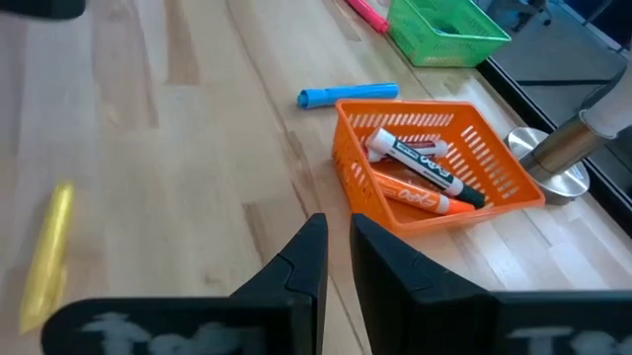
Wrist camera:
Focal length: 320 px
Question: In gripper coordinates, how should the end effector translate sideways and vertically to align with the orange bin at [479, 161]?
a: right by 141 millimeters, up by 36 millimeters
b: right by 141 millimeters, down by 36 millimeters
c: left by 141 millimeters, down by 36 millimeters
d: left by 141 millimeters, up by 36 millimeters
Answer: b

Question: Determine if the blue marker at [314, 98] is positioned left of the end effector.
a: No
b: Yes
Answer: b

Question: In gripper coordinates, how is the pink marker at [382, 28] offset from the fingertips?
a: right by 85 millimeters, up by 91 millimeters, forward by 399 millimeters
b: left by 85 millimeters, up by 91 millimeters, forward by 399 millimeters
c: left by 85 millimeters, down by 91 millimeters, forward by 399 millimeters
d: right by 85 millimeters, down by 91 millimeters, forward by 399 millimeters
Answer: a

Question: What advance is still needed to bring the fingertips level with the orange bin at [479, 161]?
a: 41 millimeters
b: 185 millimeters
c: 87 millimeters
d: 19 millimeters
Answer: b

